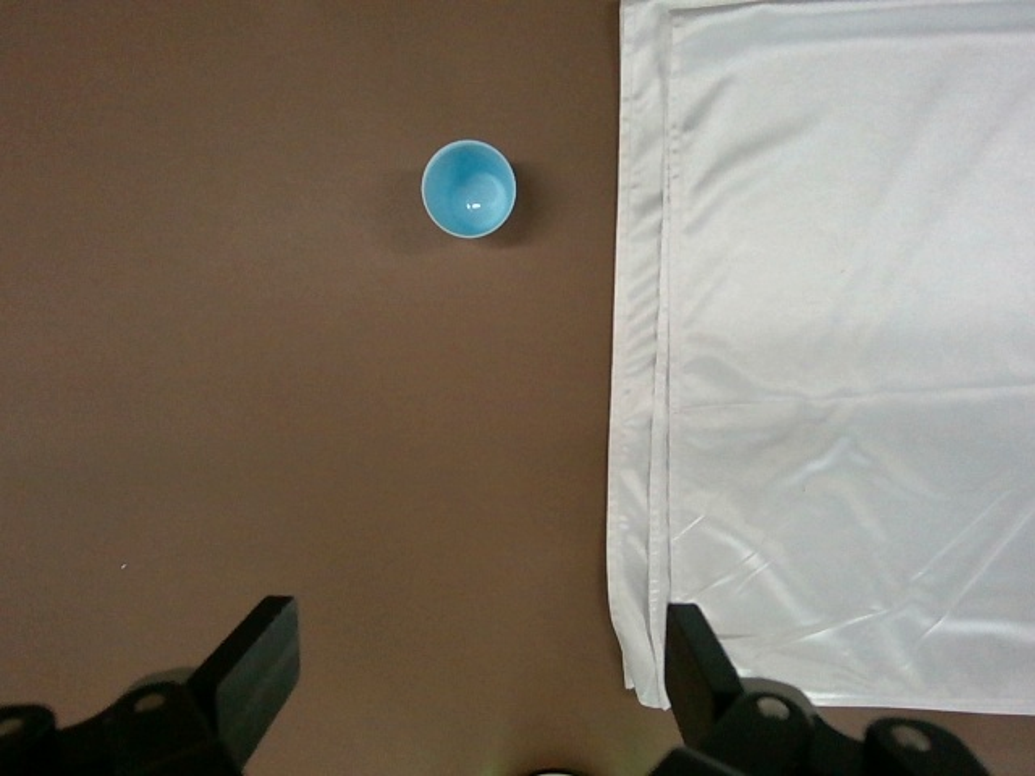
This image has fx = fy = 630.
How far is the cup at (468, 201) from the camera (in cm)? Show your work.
Real size: about 8.3 cm
Edge pixels: (468, 139), (468, 238)
Size in the image = 238 - 139 = 99 px
Distance = focal length * real size / size in the image = 630 * 8.3 / 99 = 52.8 cm
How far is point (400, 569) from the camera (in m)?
0.656
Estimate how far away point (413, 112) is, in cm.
57.3
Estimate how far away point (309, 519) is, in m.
0.649
